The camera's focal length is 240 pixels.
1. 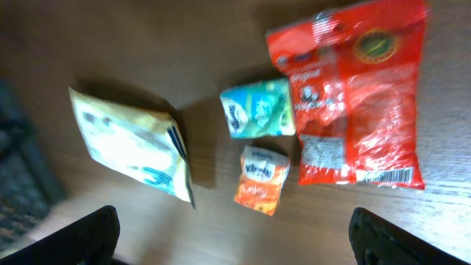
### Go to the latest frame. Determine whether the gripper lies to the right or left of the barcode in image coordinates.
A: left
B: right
A

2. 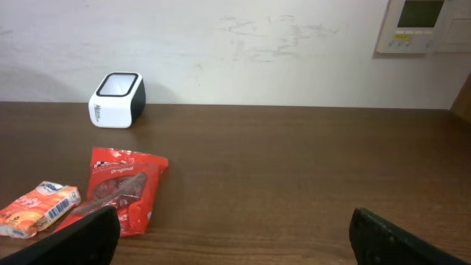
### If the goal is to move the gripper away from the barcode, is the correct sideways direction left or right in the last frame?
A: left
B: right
B

